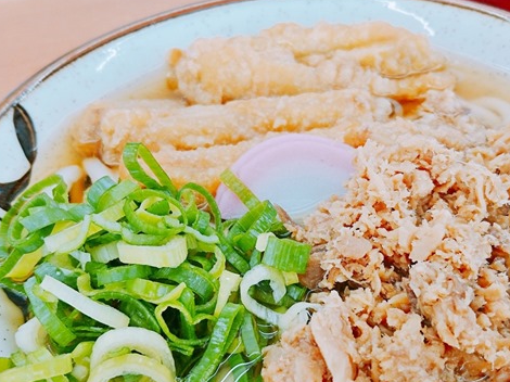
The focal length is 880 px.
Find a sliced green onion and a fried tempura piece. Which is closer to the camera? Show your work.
Sliced green onion: at (206, 359), depth: about 19.8 cm
Fried tempura piece: at (222, 121), depth: about 25.8 cm
Compare the depths: 19.8 < 25.8
Answer: sliced green onion
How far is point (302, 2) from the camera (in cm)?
28.5
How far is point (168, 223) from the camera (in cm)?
20.7
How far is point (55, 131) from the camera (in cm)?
26.1
